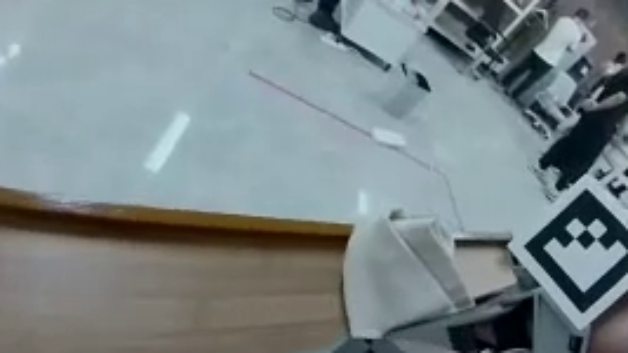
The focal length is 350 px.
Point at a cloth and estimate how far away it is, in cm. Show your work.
Position in the image: (401, 276)
Endpoints: (345, 287), (452, 253)
Apparent size = √((452 - 345)² + (287 - 253)²) = 112 px
Real size ≈ 9.1 cm
Depth = focal length × real size / apparent size = 350 × 9.1 / 112 = 28.4 cm
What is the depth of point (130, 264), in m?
0.20
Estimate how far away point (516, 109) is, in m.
4.74
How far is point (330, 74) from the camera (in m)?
2.05
